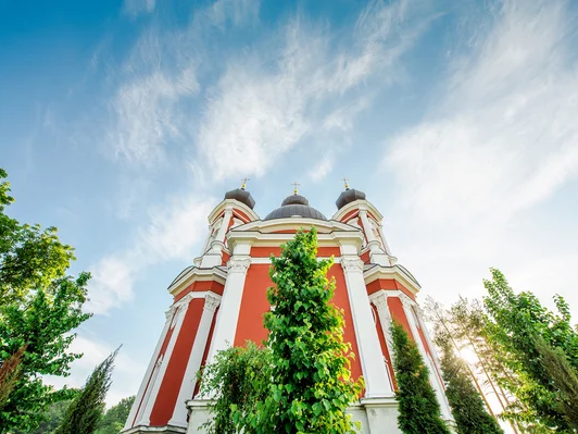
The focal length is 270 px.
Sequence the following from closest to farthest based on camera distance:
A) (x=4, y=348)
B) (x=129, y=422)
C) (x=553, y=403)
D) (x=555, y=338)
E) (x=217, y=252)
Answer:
(x=553, y=403), (x=555, y=338), (x=4, y=348), (x=129, y=422), (x=217, y=252)

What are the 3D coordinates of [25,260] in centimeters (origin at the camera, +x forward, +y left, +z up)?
(1404, 1279, -218)

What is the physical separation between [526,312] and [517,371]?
1.59 m

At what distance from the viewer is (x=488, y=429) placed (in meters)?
8.94

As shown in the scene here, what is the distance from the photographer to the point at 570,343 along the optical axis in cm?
672

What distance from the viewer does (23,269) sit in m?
14.0

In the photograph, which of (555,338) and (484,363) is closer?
(555,338)

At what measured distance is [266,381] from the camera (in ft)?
18.1

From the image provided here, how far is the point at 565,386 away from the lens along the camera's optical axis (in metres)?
5.33

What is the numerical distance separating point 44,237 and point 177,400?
10.9 meters

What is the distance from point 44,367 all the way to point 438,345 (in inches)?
781

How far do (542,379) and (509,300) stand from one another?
7.72 ft

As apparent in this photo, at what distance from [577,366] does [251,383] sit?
7998 millimetres

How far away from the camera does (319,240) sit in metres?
14.4

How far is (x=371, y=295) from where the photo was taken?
14.2 meters

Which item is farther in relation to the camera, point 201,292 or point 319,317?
point 201,292

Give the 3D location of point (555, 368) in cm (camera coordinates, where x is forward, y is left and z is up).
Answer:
(554, -568, -324)

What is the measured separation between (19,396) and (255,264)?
853cm

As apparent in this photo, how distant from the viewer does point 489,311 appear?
27.1 feet

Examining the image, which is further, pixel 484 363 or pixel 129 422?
pixel 484 363

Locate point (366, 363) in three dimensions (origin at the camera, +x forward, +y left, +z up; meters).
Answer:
(9.97, -2.89, -5.45)

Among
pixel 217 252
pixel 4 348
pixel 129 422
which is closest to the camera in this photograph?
pixel 4 348

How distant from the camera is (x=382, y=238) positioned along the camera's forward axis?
63.7ft
